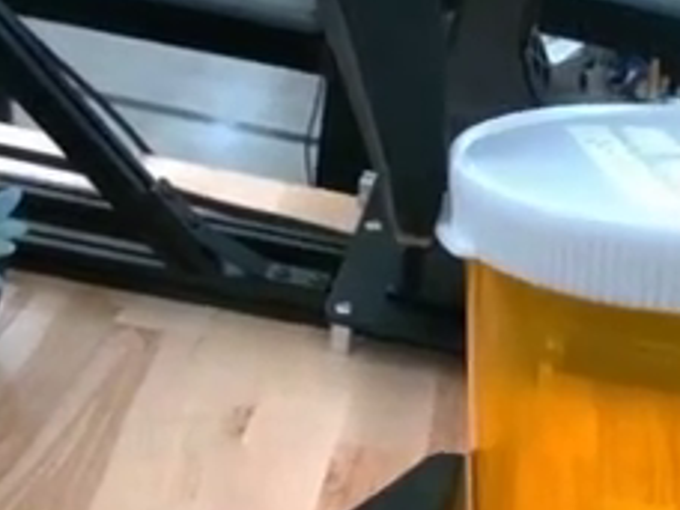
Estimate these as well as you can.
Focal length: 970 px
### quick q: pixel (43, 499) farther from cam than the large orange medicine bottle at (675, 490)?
Yes.

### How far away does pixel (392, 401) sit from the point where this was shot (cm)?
51.6 centimeters.

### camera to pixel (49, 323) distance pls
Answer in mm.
545 millimeters.

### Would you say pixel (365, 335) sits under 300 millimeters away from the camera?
No.

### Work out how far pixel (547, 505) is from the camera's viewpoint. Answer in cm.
8.6 centimeters.

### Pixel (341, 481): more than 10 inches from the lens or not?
Yes.

